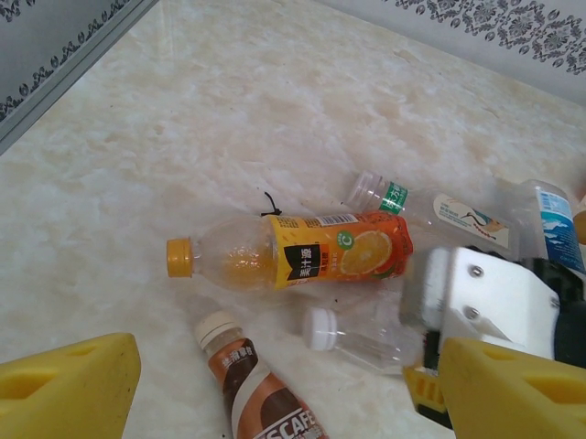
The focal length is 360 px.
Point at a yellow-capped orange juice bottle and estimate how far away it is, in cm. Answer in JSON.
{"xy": [249, 253], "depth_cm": 27.7}
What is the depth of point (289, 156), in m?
0.404
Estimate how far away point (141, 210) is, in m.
0.332
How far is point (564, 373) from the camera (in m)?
0.071
